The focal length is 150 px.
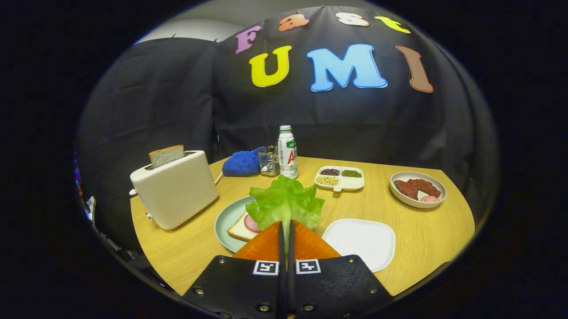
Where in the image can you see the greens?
(286, 204)

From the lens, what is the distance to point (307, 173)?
552 millimetres

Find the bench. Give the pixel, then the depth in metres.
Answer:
(186,252), 0.194 metres

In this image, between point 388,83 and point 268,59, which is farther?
point 268,59

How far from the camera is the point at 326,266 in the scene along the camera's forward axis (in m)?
0.060

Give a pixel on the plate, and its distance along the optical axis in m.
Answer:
(224, 219), 0.279 m

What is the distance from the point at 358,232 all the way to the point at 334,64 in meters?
0.744

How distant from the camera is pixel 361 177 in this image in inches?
17.55

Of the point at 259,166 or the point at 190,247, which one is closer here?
the point at 190,247

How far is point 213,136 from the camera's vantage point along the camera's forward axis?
1.078 meters

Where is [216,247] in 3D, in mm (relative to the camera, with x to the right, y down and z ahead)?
(-147, 193, 225)

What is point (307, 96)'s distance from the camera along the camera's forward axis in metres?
0.631

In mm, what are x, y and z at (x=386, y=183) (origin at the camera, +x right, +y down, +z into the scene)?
(334, 71, 407)

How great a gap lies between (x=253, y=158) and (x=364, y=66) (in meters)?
0.687

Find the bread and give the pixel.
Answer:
(239, 230)

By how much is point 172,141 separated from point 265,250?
1.097m

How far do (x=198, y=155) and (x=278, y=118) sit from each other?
1.766 ft

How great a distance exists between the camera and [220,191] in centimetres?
45.0

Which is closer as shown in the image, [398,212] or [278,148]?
[398,212]

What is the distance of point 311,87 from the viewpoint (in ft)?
1.972

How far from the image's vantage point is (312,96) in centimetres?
61.8
